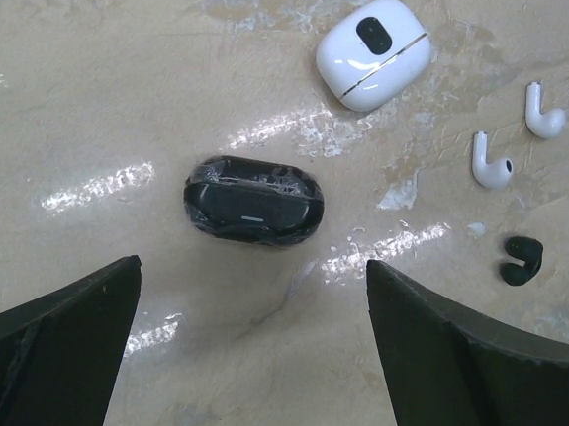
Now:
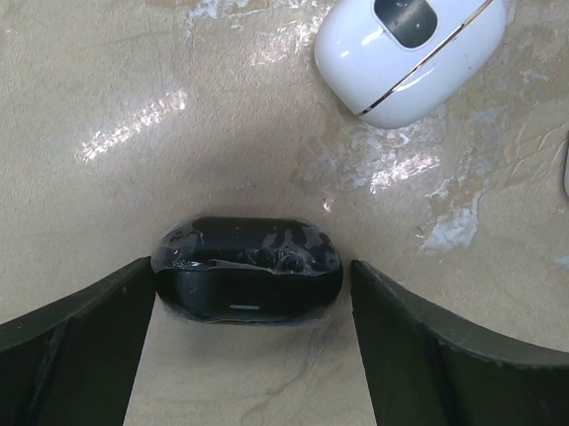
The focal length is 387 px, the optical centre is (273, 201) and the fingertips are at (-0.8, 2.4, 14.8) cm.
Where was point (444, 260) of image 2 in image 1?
[394, 217]
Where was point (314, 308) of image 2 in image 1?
[302, 228]
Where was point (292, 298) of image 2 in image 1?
[288, 215]
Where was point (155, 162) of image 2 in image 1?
[194, 119]
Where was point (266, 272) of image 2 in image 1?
[273, 190]
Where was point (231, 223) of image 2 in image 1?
[248, 160]
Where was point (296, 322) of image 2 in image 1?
[288, 241]
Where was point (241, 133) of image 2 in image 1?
[259, 107]
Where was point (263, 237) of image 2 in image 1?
[272, 168]
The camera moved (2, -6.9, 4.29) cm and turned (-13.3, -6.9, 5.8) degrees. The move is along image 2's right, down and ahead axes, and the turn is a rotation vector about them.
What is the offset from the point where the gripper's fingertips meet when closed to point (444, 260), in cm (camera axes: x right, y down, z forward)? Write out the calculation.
In image 1: (394, 217)
Lens distortion: small
With the camera's turn undone = (394, 217) rotated by (13.3, 6.9, -5.8) degrees = (447, 109)
Disparity in y = 109 - 260 = -151 px
Pixels from centre = 109 - 201 = -92 px
Depth = (focal length · move down - pixels from centre · move ahead) / disparity = (387 · (-6.9) - (-92) · 4.29) / (-151) = (-2670.3 - (-394.68)) / (-151) = -2275.62 / (-151) = 15.1 cm
Right of the camera = (x - centre x) · depth / focal length = (444 - 273) · 15.1 / 387 = 6.7 cm
Down from the camera = (y - centre y) · depth / focal length = (260 - 201) · 15.1 / 387 = 2.3 cm
Offset = (right, down, depth) - fingertips = (6.7, 2.3, 15.1) - (-0.8, 2.4, 14.8) = (7.5, -0.1, 0.3) cm
Between the fingers? no
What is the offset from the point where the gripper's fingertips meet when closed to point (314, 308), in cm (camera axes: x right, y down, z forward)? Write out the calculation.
In image 1: (302, 228)
Lens distortion: small
With the camera's turn undone = (302, 228) rotated by (13.3, 6.9, -5.8) degrees = (348, 132)
Disparity in y = 132 - 308 = -176 px
Pixels from centre = 132 - 201 = -69 px
Depth = (focal length · move down - pixels from centre · move ahead) / disparity = (387 · (-6.9) - (-69) · 4.29) / (-176) = (-2670.3 - (-296.01)) / (-176) = -2374.29 / (-176) = 13.5 cm
Right of the camera = (x - centre x) · depth / focal length = (314 - 273) · 13.5 / 387 = 1.4 cm
Down from the camera = (y - centre y) · depth / focal length = (308 - 201) · 13.5 / 387 = 3.7 cm
Offset = (right, down, depth) - fingertips = (1.4, 3.7, 13.5) - (-0.8, 2.4, 14.8) = (2.2, 1.3, -1.3) cm
Between the fingers? maybe
